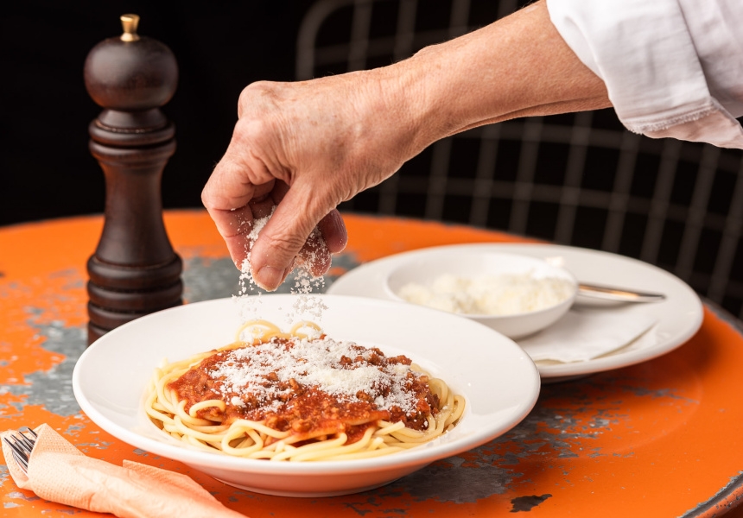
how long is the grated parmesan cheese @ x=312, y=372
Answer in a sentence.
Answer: I'd say 0.111 metres.
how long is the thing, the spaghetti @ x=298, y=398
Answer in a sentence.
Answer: That's around 0.176 metres.
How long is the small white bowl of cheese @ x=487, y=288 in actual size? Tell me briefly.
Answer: Roughly 0.131 metres at its longest.
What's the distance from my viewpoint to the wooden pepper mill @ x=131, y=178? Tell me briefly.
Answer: Estimated at 0.898 metres.
